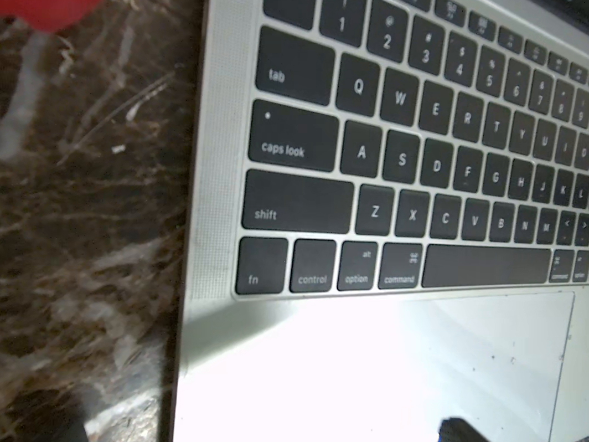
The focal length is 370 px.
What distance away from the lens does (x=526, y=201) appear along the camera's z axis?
0.183 meters

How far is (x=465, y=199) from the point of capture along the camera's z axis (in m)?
0.159

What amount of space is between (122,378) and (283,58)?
9.8 cm

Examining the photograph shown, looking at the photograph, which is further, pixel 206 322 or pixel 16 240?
pixel 206 322

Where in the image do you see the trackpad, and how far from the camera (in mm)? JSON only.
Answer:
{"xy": [496, 354], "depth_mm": 190}

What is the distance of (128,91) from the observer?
94 millimetres

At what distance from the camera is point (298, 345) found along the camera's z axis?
0.126 meters

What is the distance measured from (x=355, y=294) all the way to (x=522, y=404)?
14.2cm

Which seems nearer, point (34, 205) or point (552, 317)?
point (34, 205)

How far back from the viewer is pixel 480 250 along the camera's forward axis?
0.170m

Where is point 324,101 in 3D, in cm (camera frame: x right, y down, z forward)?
(0.8, -3.5, 11.7)

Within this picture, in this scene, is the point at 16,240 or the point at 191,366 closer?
the point at 16,240

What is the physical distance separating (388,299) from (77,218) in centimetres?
11.0

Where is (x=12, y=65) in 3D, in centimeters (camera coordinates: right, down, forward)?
(-6.5, -3.4, 8.0)

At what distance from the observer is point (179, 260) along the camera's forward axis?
0.106 m

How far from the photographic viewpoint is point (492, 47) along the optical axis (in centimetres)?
15.6

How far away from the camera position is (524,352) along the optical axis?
0.203 m

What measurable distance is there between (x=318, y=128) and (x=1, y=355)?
104mm
